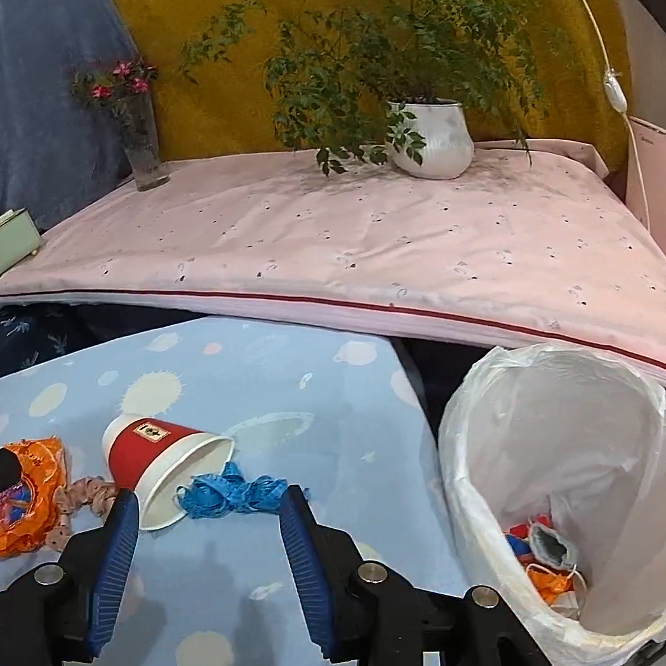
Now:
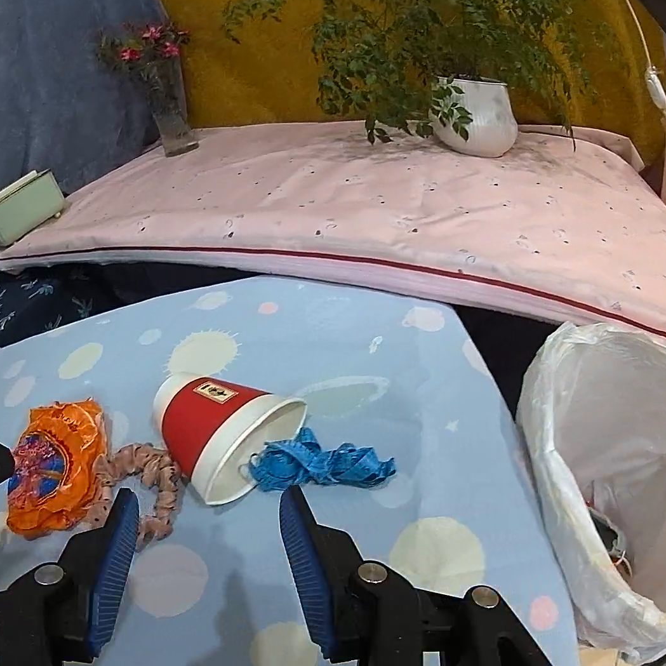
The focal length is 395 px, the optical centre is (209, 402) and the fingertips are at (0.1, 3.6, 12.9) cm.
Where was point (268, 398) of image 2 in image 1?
[196, 436]
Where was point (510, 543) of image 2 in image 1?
[418, 567]
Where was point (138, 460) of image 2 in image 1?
[89, 491]
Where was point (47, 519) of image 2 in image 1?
[15, 542]
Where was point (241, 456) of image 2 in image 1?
[173, 488]
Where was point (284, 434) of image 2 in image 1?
[211, 468]
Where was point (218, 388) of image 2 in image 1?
[154, 429]
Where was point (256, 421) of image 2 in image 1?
[180, 458]
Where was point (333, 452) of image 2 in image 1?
[251, 484]
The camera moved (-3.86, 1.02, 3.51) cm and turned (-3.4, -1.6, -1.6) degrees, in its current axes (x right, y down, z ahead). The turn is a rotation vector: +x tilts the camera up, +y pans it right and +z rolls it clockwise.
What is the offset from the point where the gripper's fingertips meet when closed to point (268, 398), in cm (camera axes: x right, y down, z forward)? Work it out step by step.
Match in image 1: (196, 436)
Lens distortion: small
Corrected for the turn = (196, 436) rotated by (3.4, 1.6, 1.6) degrees = (206, 412)
Disparity in x = 206 - 268 = -62 px
Pixels from centre = 206 - 209 = -3 px
Depth = (focal length × move right - pixels from centre × move ahead) / disparity = (395 × (-3.86) - (-3) × 3.51) / (-62) = (-1524.7 - (-10.53)) / (-62) = -1514.17 / (-62) = 24.4 cm
Right of the camera = (x - centre x) × depth / focal length = (268 - 209) × 24.4 / 395 = 3.6 cm
Down from the camera = (y - centre y) × depth / focal length = (398 - 402) × 24.4 / 395 = -0.2 cm
From the fingertips = (right, down, depth) - fingertips = (3.6, -0.2, 24.4) - (0.1, 3.6, 12.9) = (3.5, -3.8, 11.5) cm
Is that point where the fingertips would close? no
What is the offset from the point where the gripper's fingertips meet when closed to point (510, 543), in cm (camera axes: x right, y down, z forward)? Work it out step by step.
Match in image 1: (418, 567)
Lens distortion: too large to triangulate
Depth ≈ 15.4 cm
Right of the camera ≈ 16.1 cm
Down from the camera ≈ 7.5 cm
From the fingertips = (right, down, depth) - fingertips = (16.1, 7.5, 15.4) - (0.1, 3.6, 12.9) = (16.0, 3.9, 2.5) cm
Is that point where the fingertips would close? no
